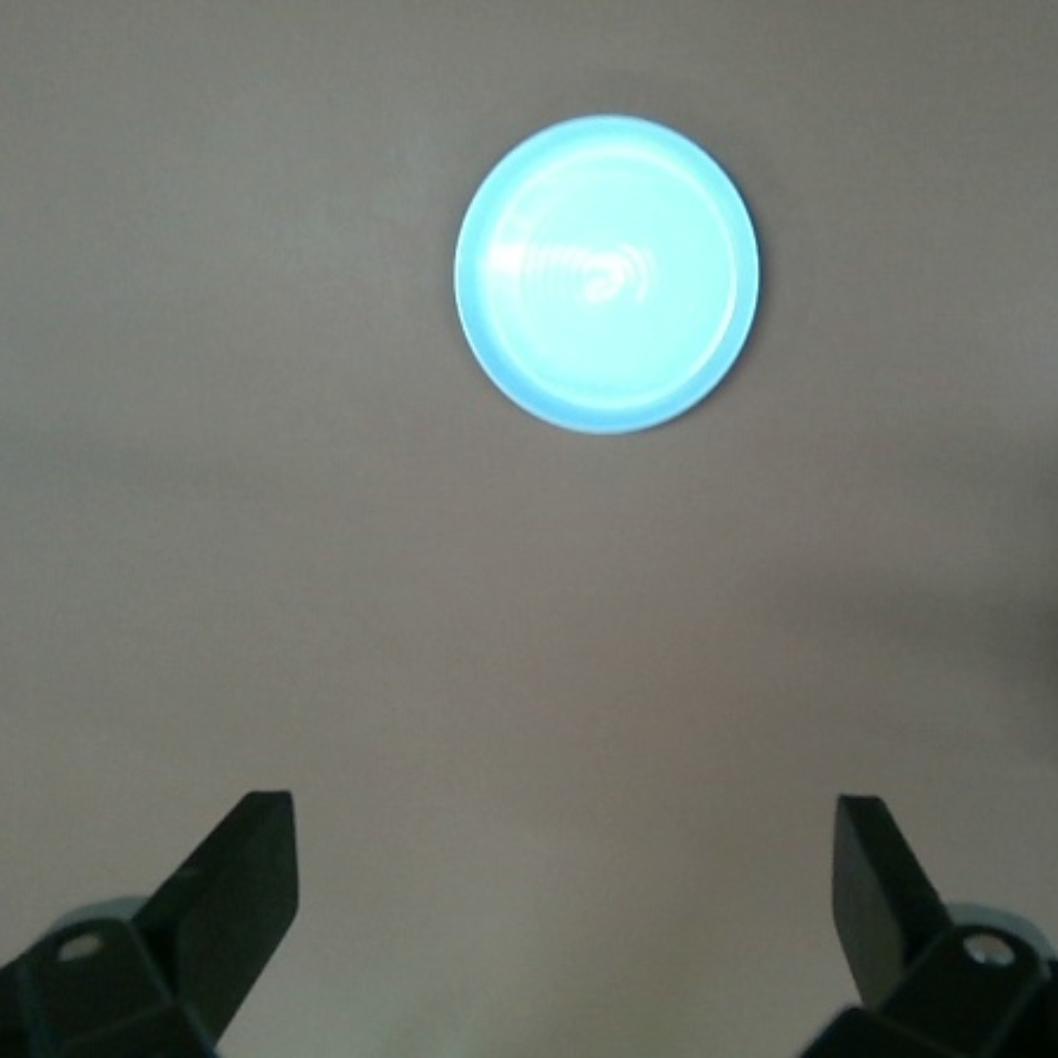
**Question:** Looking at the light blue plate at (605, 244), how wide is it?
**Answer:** About 18.2 cm

